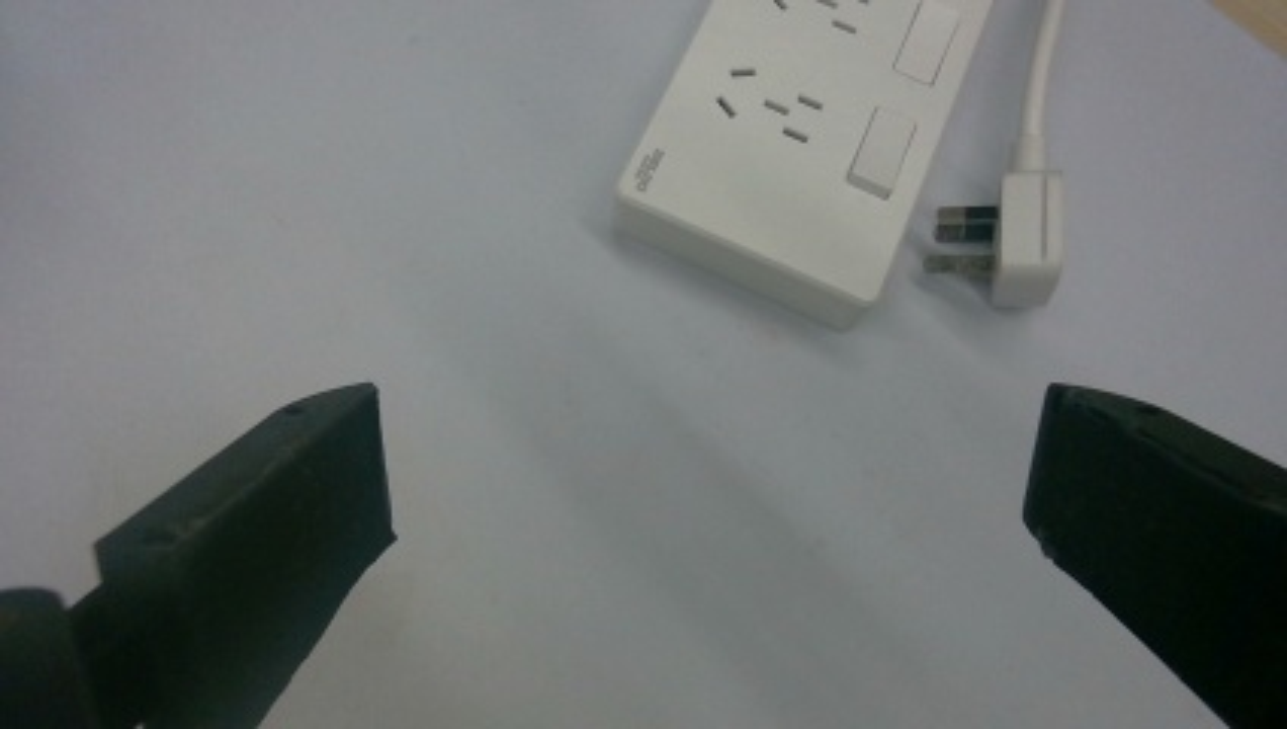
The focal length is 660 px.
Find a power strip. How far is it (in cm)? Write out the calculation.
Location: (778, 162)
Endpoints: (679, 70), (927, 169)
Span in the image = sqrt((927 - 679)^2 + (169 - 70)^2) = 267 px
True span ≈ 8.2 cm
Depth = focal length * true span / span in the image = 660 * 8.2 / 267 = 20.3 cm
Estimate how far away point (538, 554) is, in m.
0.20
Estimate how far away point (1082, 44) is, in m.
0.24
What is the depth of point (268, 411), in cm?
20.3
